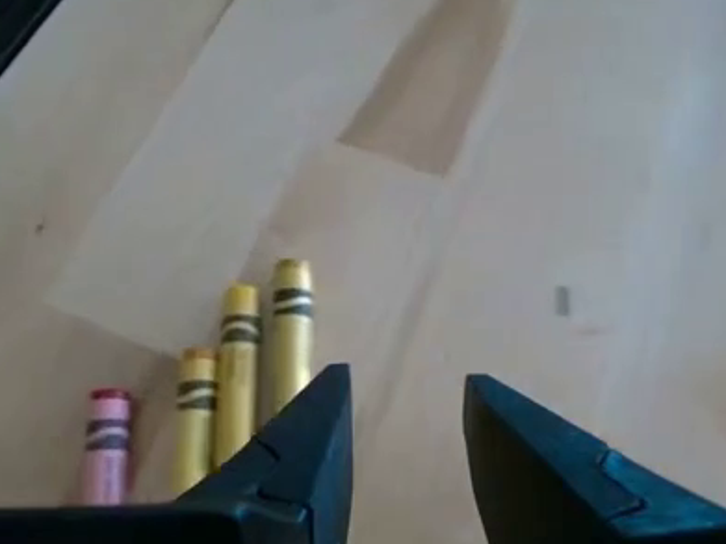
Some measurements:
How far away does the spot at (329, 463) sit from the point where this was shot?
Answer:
Somewhere near 71 millimeters.
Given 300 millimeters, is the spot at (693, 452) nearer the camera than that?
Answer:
Yes.
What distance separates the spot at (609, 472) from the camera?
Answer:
Estimated at 69 millimeters.
